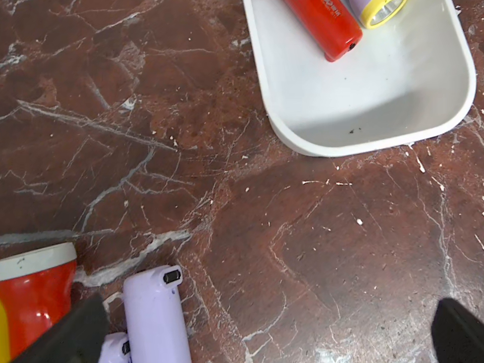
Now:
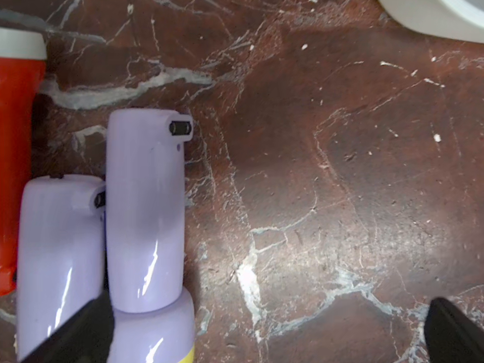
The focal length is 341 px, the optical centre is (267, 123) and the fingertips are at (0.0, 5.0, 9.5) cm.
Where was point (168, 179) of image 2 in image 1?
[171, 319]
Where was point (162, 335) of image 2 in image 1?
out of view
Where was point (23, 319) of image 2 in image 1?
out of view
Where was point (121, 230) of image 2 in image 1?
out of view
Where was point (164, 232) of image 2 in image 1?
out of view
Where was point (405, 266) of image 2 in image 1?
[369, 330]
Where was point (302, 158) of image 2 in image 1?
[266, 269]
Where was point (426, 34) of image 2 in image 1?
[324, 156]
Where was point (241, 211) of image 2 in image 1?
[231, 326]
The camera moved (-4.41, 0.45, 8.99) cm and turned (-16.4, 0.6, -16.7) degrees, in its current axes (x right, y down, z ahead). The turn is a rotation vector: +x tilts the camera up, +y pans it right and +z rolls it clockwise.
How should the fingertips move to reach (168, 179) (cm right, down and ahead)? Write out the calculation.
In image 1: (171, 319)
Lens distortion: small, but non-square pixels can throw off triangulation
Estimated depth ≈ 16.1 cm
Right of the camera = (x - centre x) * depth / focal length = (168 - 267) * 16.1 / 341 = -4.7 cm
Down from the camera = (y - centre y) * depth / focal length = (179 - 123) * 16.1 / 341 = 2.6 cm
From the fingertips = (right, down, depth) - fingertips = (-4.7, 2.6, 16.1) - (0.0, 5.0, 9.5) = (-4.7, -2.4, 6.6) cm
If I closed now, would that point be between the fingertips? no
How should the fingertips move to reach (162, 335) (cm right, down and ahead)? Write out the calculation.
In image 1: out of view, so can't triangulate
Estimated depth ≈ 15.6 cm
Right of the camera ≈ -4.8 cm
Down from the camera ≈ 9.1 cm
From the fingertips = (right, down, depth) - fingertips = (-4.8, 9.1, 15.6) - (0.0, 5.0, 9.5) = (-4.8, 4.1, 6.1) cm
If I closed now, would that point be between the fingertips? no
